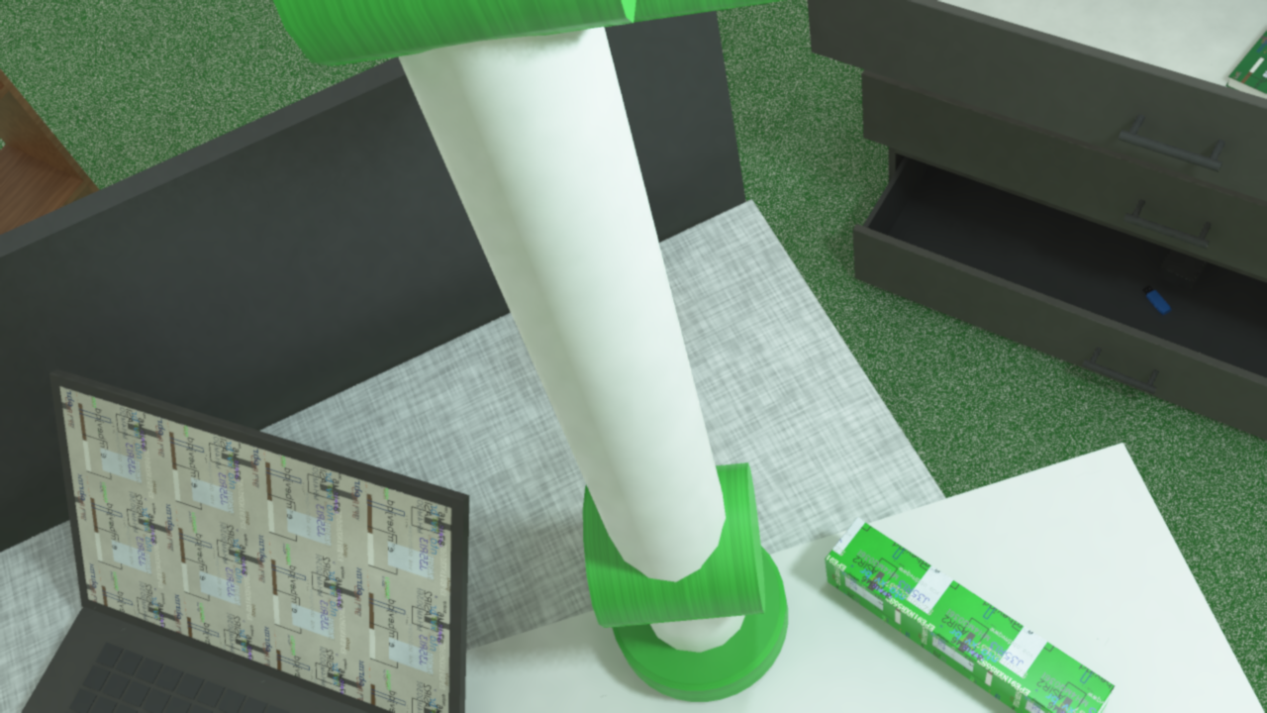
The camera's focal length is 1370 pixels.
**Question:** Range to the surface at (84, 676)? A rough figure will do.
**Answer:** 1046 millimeters

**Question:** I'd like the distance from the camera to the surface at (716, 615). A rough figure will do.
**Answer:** 863 millimeters

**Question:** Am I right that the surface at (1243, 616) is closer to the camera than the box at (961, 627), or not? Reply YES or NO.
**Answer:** NO

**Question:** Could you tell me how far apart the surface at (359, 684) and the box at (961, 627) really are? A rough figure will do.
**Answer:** 426 millimeters

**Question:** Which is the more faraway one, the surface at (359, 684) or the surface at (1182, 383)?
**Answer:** the surface at (1182, 383)

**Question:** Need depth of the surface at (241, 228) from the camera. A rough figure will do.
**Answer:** 1023 millimeters

